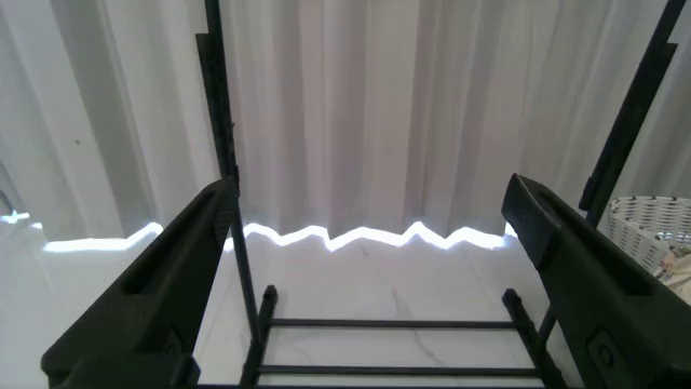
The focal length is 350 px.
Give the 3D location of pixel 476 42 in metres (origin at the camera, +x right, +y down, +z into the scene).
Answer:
(0.397, -0.457, 1.042)

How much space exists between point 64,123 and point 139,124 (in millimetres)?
251

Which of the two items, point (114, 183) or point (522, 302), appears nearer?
point (522, 302)

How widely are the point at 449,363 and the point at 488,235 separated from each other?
24.13 inches

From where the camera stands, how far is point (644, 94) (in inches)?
22.63

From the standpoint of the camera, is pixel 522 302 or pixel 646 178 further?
pixel 646 178

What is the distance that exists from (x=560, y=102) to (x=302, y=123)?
855mm

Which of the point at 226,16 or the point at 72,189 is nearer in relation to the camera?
the point at 226,16

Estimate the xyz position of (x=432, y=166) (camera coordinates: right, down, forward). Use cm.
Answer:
(32.1, -10.5, 126.7)

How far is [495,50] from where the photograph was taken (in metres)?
1.07

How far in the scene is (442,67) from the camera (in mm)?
1104

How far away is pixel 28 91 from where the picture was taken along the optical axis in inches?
45.15

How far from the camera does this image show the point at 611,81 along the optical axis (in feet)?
3.62

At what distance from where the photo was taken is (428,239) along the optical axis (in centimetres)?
131.9

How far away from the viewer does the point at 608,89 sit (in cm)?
111.3

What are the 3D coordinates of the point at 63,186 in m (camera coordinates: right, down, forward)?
(-1.047, -0.037, 1.306)

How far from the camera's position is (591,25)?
1029 mm

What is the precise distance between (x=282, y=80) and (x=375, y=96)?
0.31m

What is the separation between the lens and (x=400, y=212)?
1330 mm

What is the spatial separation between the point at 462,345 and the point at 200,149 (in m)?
1.05

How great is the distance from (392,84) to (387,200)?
1.386ft
